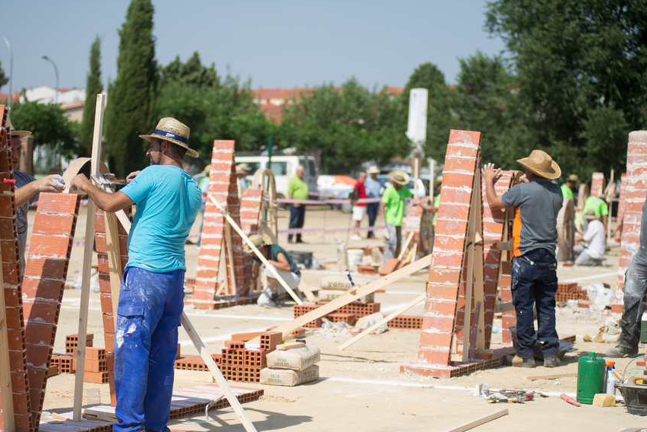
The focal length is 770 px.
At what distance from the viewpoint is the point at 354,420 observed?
5.64 m

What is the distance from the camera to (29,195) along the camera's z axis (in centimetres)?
488

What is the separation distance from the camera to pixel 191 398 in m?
5.89

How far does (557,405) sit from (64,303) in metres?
7.47

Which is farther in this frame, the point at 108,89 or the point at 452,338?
the point at 108,89

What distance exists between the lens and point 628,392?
5.93 metres

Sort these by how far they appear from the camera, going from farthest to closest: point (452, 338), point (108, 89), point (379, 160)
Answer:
1. point (379, 160)
2. point (108, 89)
3. point (452, 338)

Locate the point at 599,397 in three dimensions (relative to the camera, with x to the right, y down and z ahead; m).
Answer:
(2.19, 1.44, 6.20)

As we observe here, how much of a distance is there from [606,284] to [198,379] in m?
8.56

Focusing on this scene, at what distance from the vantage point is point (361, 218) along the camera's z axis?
2325 cm

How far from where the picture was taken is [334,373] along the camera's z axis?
739cm

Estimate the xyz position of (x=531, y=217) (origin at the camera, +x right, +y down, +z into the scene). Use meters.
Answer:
(2.01, 0.02, 7.56)

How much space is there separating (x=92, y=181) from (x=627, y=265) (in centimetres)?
725

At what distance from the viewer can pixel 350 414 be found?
19.2ft

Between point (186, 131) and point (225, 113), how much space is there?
134 ft

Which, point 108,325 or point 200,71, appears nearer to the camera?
point 108,325

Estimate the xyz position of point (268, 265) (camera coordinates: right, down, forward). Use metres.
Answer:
(-0.74, 0.66, 10.35)

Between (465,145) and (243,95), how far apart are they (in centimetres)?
4763

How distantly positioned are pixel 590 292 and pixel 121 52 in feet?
109

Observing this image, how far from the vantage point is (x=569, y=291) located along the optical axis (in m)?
12.0

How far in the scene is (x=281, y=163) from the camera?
3341cm

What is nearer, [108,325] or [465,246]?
[108,325]

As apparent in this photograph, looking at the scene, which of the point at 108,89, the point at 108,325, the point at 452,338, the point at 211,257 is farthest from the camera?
the point at 108,89
